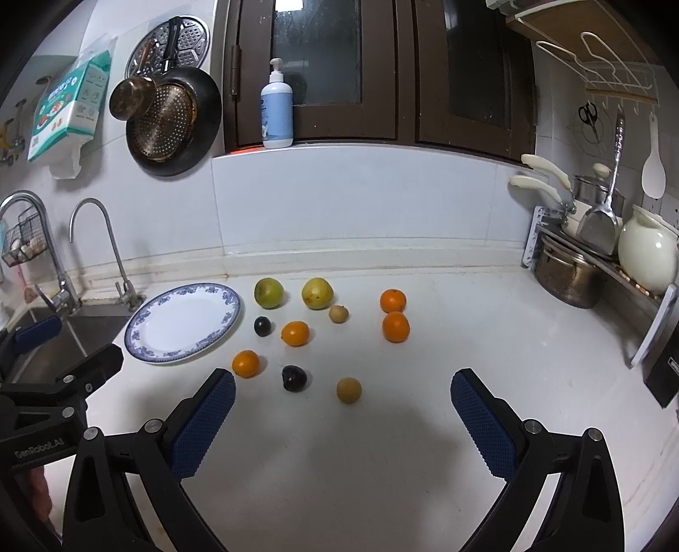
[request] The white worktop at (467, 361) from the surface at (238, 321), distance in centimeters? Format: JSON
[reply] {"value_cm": 33.7}
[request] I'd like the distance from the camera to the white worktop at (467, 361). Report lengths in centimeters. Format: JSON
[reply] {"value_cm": 30.7}
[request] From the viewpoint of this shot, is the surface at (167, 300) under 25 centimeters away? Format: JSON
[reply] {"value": false}
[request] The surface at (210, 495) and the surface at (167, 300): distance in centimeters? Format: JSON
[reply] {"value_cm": 37.2}
